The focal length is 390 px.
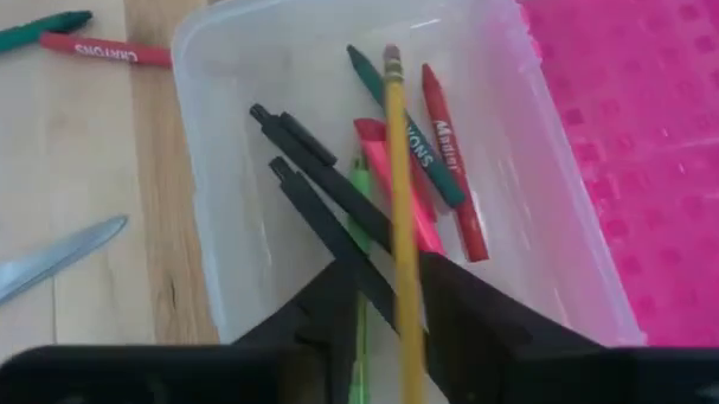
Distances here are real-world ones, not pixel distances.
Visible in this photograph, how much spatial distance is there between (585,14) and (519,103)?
7.4 centimetres

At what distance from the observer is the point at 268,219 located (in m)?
0.169

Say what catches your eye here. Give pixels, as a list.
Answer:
- yellow pencil (397, 211)

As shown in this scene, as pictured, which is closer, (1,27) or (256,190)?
(256,190)

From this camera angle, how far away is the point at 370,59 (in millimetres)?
179

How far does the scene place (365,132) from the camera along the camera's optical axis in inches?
6.44

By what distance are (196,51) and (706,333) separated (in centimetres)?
23.6

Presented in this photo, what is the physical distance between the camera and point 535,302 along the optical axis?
0.514 ft

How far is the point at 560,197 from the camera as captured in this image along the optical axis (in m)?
0.139

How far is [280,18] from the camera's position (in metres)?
0.160

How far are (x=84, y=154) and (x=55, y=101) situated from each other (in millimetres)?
33

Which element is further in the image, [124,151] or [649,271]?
[124,151]

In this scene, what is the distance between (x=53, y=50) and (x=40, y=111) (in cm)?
3.3

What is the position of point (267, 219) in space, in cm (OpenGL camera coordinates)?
(-4.1, -0.8, -16.9)

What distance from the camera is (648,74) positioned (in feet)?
0.575

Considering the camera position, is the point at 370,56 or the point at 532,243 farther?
the point at 370,56

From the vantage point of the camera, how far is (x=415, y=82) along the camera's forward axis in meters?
0.176

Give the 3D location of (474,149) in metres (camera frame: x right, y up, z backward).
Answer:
(0.050, 0.023, -0.170)
